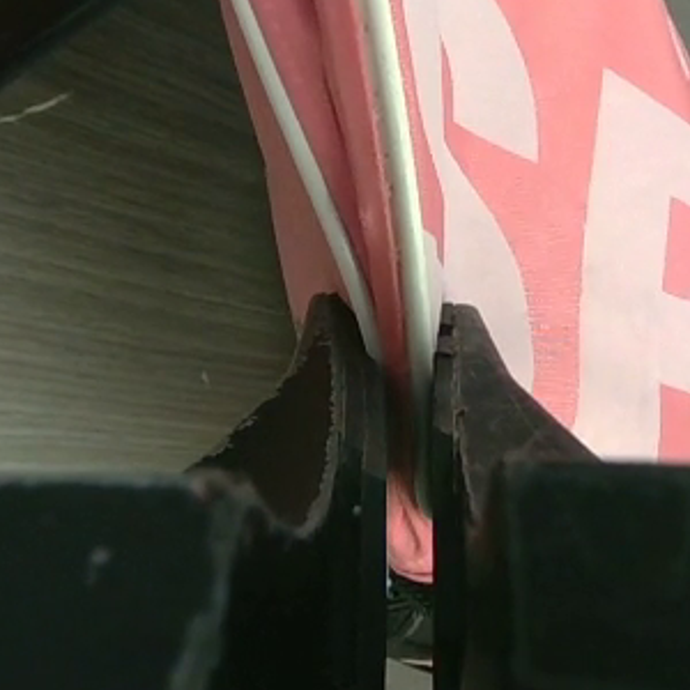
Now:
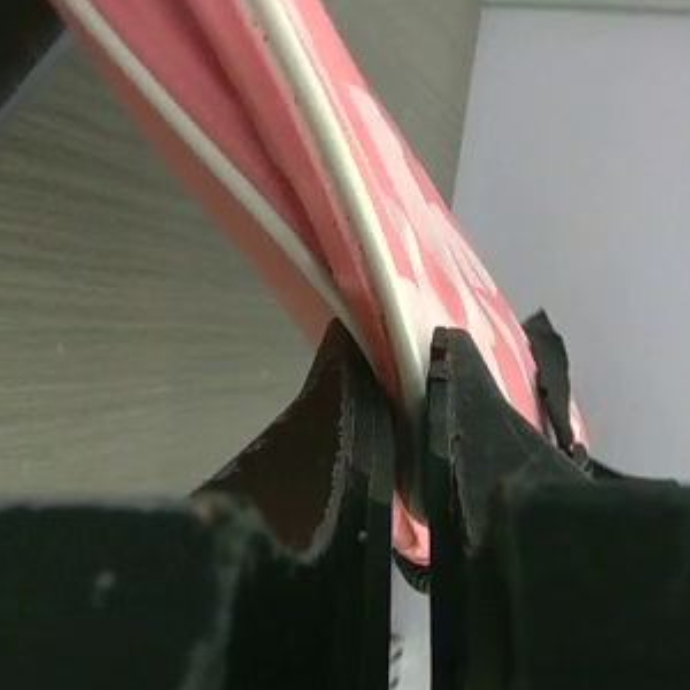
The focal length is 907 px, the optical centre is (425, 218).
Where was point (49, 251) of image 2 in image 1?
[195, 253]
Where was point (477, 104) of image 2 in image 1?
out of view
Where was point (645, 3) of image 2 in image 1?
out of view
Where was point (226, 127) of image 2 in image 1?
moved
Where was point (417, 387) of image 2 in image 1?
on the gripper
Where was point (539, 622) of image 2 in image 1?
on the gripper
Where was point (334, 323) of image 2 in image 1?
on the gripper
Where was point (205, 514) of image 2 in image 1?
on the gripper
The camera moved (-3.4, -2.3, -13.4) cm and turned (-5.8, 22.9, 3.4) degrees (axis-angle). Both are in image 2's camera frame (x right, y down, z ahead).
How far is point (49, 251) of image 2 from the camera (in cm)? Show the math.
In image 1: (195, 253)
Lens distortion: small
With the camera's turn undone = (195, 253) rotated by (5.8, -22.9, -3.4) degrees = (-262, 186)
Parallax in x = -262 - 49 = -311 px
Pixels from centre = -262 - 425 = -687 px
Depth = (focal length · move right - pixels from centre · move ahead) / parallax = (907 · (-3.4) - (-687) · (-13.4)) / (-311) = (-3083.8 - 9205.8) / (-311) = -12289.6 / (-311) = 39.5 cm
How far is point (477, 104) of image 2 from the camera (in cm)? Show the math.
In image 1: out of view, so can't triangulate
Estimated depth ≈ 101.9 cm
